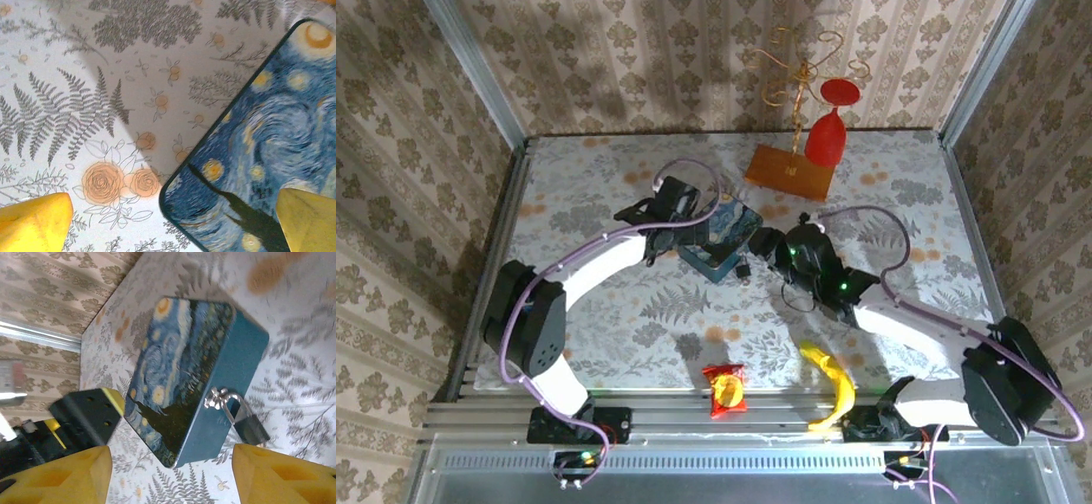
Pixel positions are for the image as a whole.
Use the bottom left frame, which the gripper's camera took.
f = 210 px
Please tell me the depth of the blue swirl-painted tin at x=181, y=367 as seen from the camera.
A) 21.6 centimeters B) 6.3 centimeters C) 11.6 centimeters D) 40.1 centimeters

A)

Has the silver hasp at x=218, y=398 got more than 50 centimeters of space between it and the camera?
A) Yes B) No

B)

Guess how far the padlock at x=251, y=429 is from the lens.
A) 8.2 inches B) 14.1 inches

A)

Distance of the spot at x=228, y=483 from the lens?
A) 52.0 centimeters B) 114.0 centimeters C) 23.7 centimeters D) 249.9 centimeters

C)

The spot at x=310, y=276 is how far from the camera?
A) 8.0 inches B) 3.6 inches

A)

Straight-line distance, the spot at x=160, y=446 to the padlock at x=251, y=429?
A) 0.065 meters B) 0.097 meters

B)

